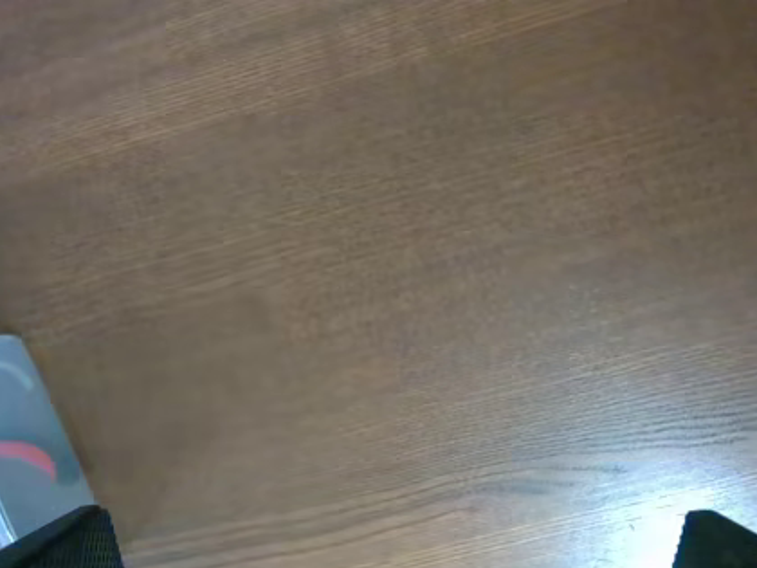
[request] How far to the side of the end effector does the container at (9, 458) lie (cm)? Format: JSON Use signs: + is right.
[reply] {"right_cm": -20.3}
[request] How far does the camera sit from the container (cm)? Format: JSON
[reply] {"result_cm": 30.7}
